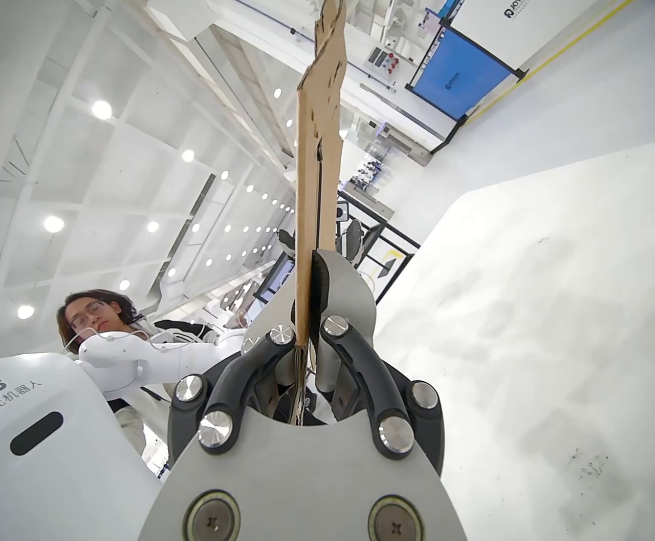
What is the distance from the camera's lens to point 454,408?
0.932 feet

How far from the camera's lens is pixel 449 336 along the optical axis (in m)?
0.371

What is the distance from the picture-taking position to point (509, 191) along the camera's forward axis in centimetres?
43.4

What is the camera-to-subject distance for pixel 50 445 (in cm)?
28.3

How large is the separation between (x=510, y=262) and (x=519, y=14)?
3.476 metres

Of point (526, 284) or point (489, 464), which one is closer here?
point (489, 464)

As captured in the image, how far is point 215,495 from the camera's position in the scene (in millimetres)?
48

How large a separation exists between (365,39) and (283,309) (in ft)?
15.275

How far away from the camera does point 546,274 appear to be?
0.877 ft

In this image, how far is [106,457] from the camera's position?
0.322m

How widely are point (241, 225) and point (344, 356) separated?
648.4 cm

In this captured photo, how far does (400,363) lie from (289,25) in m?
4.344

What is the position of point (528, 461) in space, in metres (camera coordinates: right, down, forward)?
(0.180, 0.166, 0.178)

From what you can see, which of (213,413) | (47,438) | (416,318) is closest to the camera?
(213,413)

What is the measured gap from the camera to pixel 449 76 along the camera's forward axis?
3.195 m

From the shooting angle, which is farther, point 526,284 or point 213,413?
point 526,284

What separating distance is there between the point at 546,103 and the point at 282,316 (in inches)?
113.80

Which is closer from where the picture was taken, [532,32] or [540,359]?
[540,359]

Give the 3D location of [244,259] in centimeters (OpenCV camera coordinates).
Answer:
(-178.1, -1.7, 650.7)

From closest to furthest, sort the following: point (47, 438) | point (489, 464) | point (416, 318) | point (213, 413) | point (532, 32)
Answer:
point (213, 413) → point (489, 464) → point (47, 438) → point (416, 318) → point (532, 32)

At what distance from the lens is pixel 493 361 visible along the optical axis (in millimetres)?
271

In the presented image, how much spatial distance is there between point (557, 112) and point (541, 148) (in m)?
0.353

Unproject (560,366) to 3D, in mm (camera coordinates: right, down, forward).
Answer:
(226, 96, 199)
